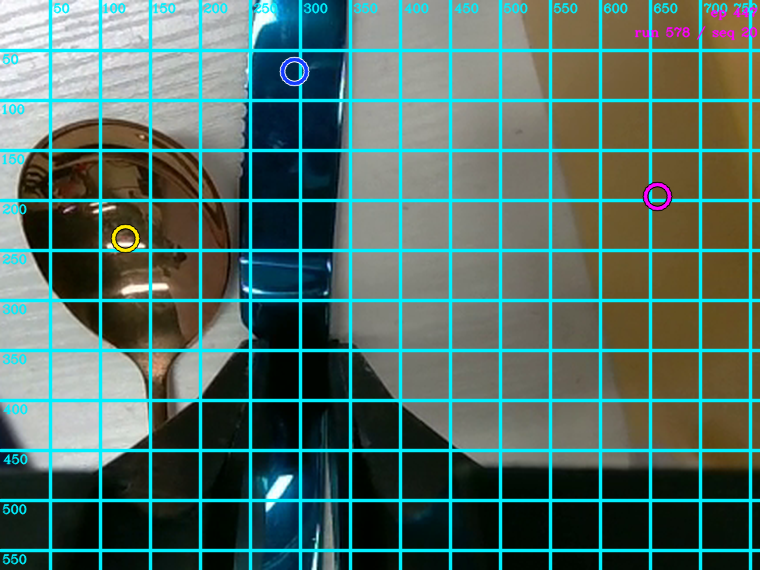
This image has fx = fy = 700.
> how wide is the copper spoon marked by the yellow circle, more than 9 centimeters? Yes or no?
no
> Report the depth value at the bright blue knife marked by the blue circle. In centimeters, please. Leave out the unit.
13.6
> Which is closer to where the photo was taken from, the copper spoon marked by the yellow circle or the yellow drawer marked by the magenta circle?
yellow drawer
